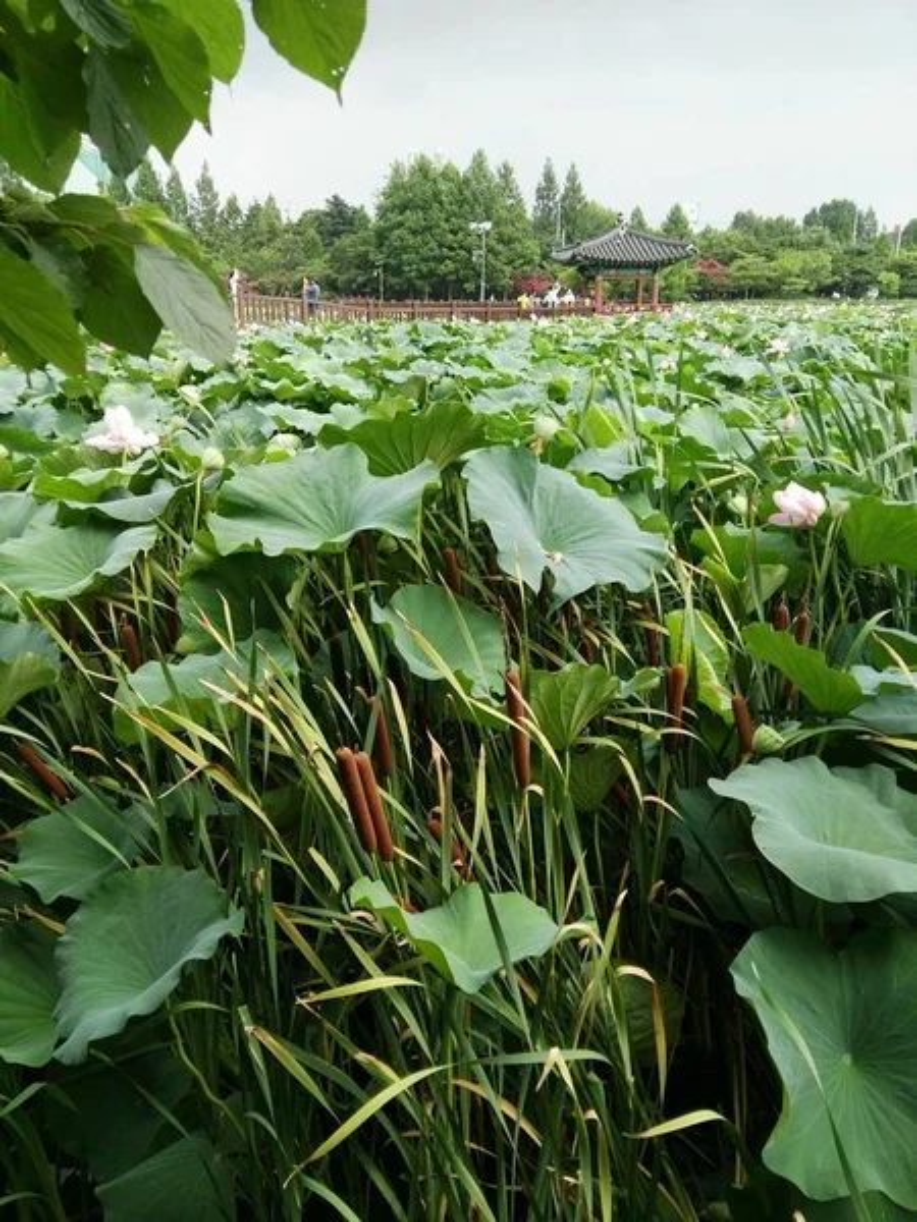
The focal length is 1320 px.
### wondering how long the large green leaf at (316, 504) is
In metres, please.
About 0.36 metres

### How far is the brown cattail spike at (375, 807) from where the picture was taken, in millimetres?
About 1931 millimetres

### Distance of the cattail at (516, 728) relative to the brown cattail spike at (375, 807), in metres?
About 0.24 metres

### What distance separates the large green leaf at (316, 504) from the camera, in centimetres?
About 207 centimetres

